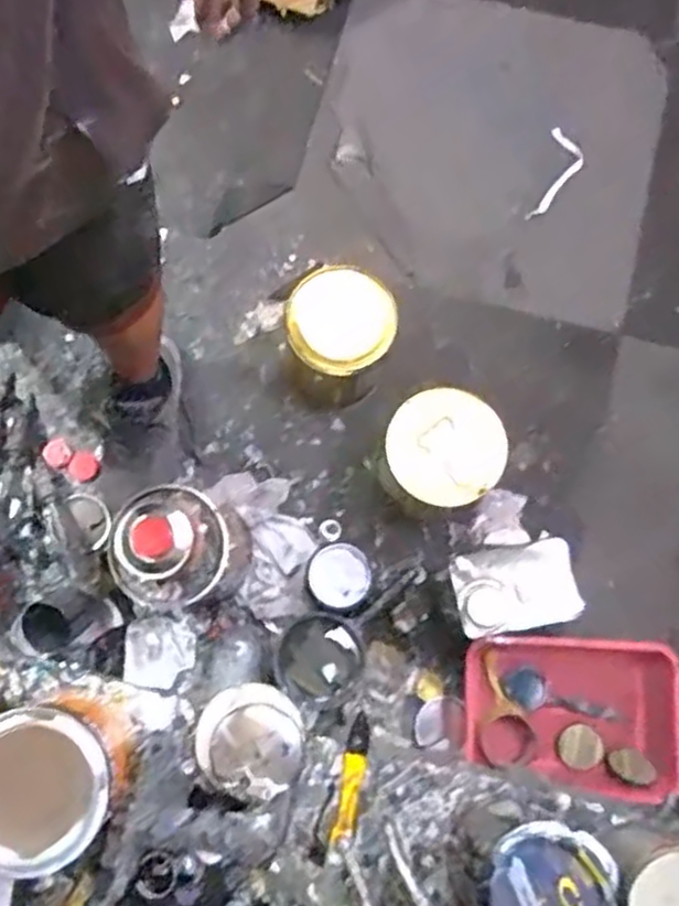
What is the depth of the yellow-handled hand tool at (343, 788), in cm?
64.0
